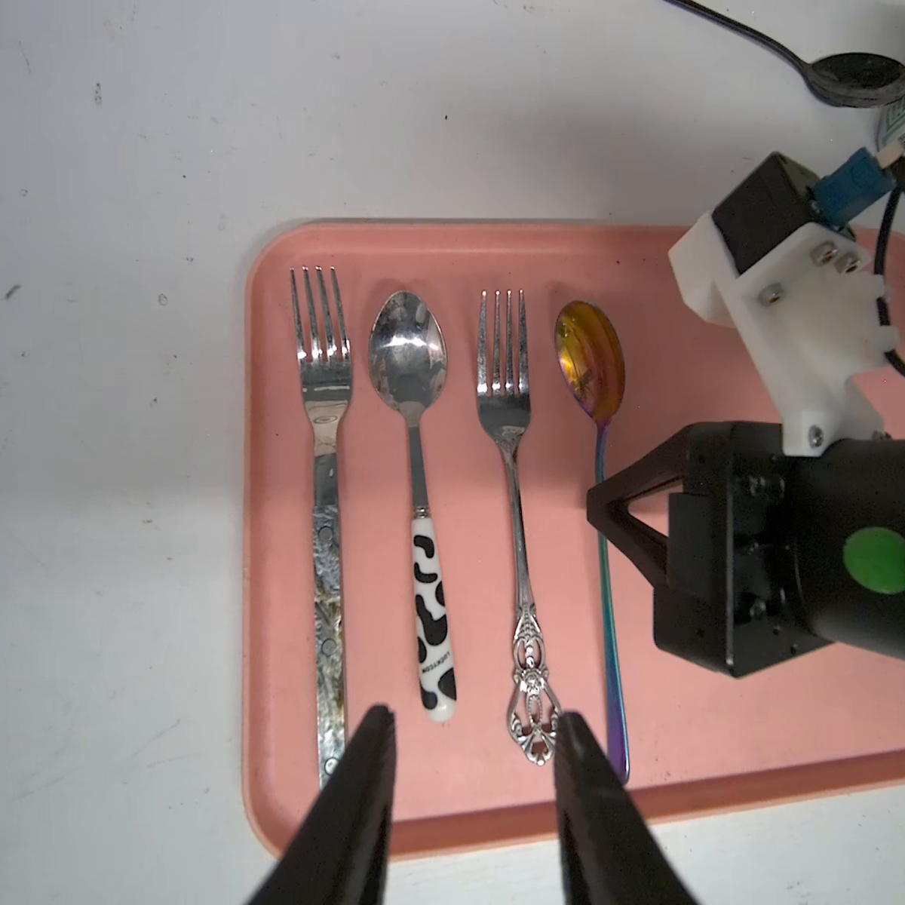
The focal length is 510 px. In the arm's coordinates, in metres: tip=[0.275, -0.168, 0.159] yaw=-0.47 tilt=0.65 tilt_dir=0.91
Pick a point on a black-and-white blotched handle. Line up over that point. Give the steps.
Black-and-white blotched handle: at (432, 619)
Where the gripper would land: (437, 617)
Gap right in the image ≈ -0.003 m
Gap up in the image ≈ -0.001 m
Image right, in the arm's axes = (cos(yaw), sin(yaw)) = (cos(-0.47), sin(-0.47)) = (0.892, -0.453)
Image up, in the arm's axes = (-sin(yaw), cos(yaw)) = (0.453, 0.892)
Move = gap right × image right + gap up × image up = -0.003 × (0.892, -0.453) + (-0.001) × (0.453, 0.892) = (-0.003, 0.000) m
New position = tip + move = (0.275, -0.168) + (-0.003, 0.000) = (0.272, -0.168) m
Length of the move = √((-0.003)² + 0.000²) = 0.003 m
Lined up before moving (within 0.02 m)? 0.003 < 0.02, so yes
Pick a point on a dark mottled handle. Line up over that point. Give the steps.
Dark mottled handle: at (328, 589)
Where the gripper would land: (437, 617)
Gap right in the image ≈ -0.048 m
Gap up in the image ≈ 0.011 m
Image right, in the arm's axes = (cos(yaw), sin(yaw)) = (cos(-0.47), sin(-0.47)) = (0.892, -0.453)
Image up, in the arm's axes = (-sin(yaw), cos(yaw)) = (0.453, 0.892)
Move = gap right × image right + gap up × image up = -0.048 × (0.892, -0.453) + 0.011 × (0.453, 0.892) = (-0.038, 0.032) m
New position = tip + move = (0.275, -0.168) + (-0.038, 0.032) = (0.237, -0.136) m
Length of the move = √((-0.038)² + 0.032²) = 0.050 m
Lined up before moving (within 0.02 m)? 0.050 ≥ 0.02, so no
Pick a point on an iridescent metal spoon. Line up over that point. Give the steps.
Iridescent metal spoon: at (588, 363)
Where the gripper would land: (437, 617)
Gap right in the image ≈ 0.072 m
Gap up in the image ≈ 0.110 m
Image right, in the arm's axes = (cos(yaw), sin(yaw)) = (cos(-0.47), sin(-0.47)) = (0.892, -0.453)
Image up, in the arm's axes = (-sin(yaw), cos(yaw)) = (0.453, 0.892)
Move = gap right × image right + gap up × image up = 0.072 × (0.892, -0.453) + 0.110 × (0.453, 0.892) = (0.114, 0.066) m
New position = tip + move = (0.275, -0.168) + (0.114, 0.066) = (0.389, -0.102) m
Length of the move = √(0.114² + 0.066²) = 0.132 m
Lined up before moving (within 0.02 m)? 0.132 ≥ 0.02, so no
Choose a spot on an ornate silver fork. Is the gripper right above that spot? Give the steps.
Ornate silver fork: at (505, 401)
Where the gripper would land: (437, 617)
Gap right in the image ≈ 0.034 m
Gap up in the image ≈ 0.095 m
Image right, in the arm's axes = (cos(yaw), sin(yaw)) = (cos(-0.47), sin(-0.47)) = (0.892, -0.453)
Image up, in the arm's axes = (-sin(yaw), cos(yaw)) = (0.453, 0.892)
Move = gap right × image right + gap up × image up = 0.034 × (0.892, -0.453) + 0.095 × (0.453, 0.892) = (0.073, 0.069) m
New position = tip + move = (0.275, -0.168) + (0.073, 0.069) = (0.348, -0.099) m
Length of the move = √(0.073² + 0.069²) = 0.100 m
Lined up (within 0.02 m)? 0.100 ≥ 0.02, so no
